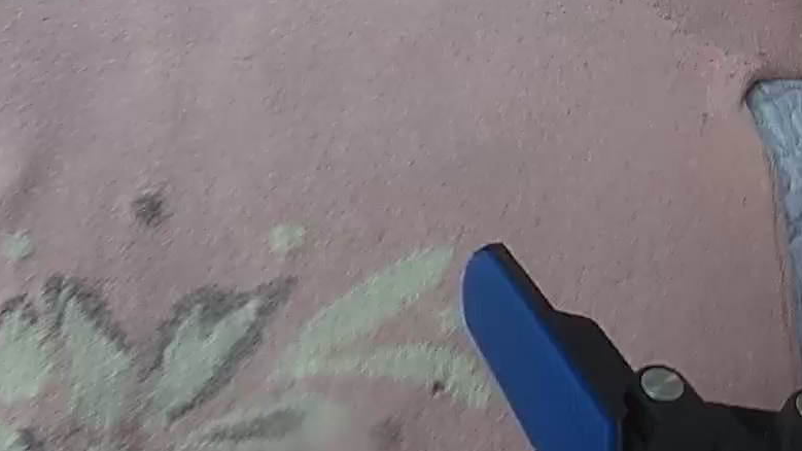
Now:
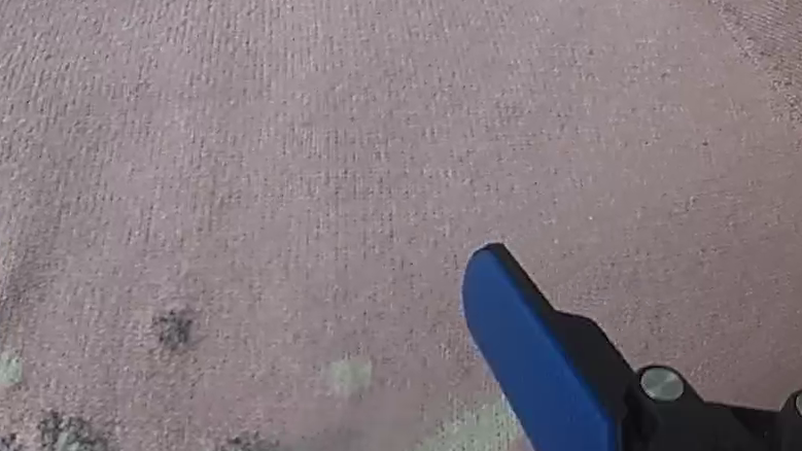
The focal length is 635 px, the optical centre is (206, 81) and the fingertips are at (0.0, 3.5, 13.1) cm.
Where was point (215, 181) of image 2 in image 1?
[178, 102]
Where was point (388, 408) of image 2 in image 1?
[319, 262]
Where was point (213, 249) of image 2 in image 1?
[177, 150]
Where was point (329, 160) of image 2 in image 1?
[265, 83]
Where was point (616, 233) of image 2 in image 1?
[505, 132]
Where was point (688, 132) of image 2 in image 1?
[570, 55]
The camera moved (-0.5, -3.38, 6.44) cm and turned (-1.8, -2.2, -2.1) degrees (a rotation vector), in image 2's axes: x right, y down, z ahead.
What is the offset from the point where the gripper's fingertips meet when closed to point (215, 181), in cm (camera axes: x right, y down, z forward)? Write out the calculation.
Same point in image 1: (178, 102)
Lens distortion: small
Corrected for the turn = (178, 102) rotated by (1.8, 2.2, 2.1) degrees = (202, 81)
Disparity in y = 81 - 181 = -100 px
Pixels from centre = 81 - 81 = 0 px
Depth = (focal length * move down - pixels from centre * move ahead) / disparity = (635 * (-3.38) - 0 * 6.44) / (-100) = (-2146.3 - 0) / (-100) = -2146.3 / (-100) = 21.5 cm
Right of the camera = (x - centre x) * depth / focal length = (215 - 206) * 21.5 / 635 = 0.3 cm
Down from the camera = (y - centre y) * depth / focal length = (181 - 81) * 21.5 / 635 = 3.4 cm
From the fingertips = (right, down, depth) - fingertips = (0.3, 3.4, 21.5) - (0.0, 3.5, 13.1) = (0.3, -0.1, 8.4) cm
Would closing now pinch that exact spot? no
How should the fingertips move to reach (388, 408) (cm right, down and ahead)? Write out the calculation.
Same point in image 1: (319, 262)
Lens distortion: too large to triangulate
Depth ≈ 16.2 cm
Right of the camera ≈ 5.3 cm
Down from the camera ≈ 9.5 cm
From the fingertips = (right, down, depth) - fingertips = (5.3, 9.5, 16.2) - (0.0, 3.5, 13.1) = (5.3, 6.0, 3.1) cm
Would closing now pinch that exact spot? no
